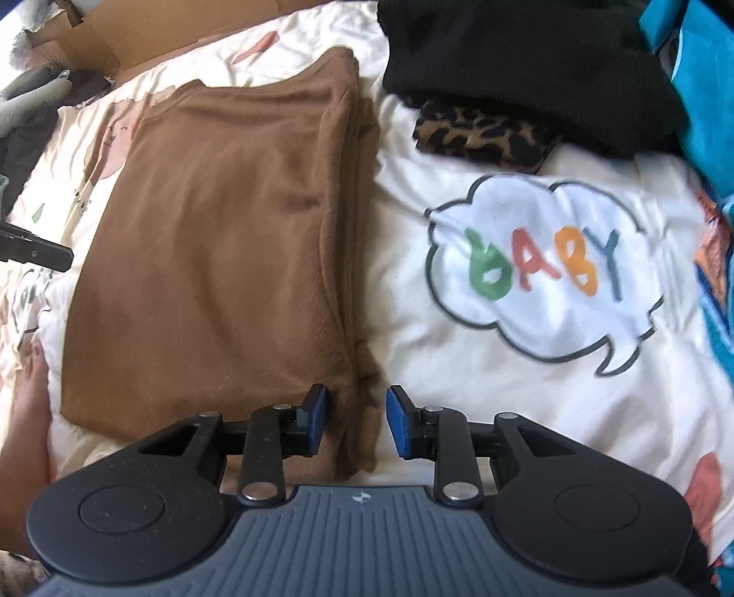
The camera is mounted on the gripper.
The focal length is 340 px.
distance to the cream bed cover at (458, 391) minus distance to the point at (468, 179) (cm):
-3.1
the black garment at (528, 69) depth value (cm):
17.5
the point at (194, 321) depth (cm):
18.8
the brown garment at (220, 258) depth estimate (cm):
19.9
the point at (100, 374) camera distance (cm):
19.9
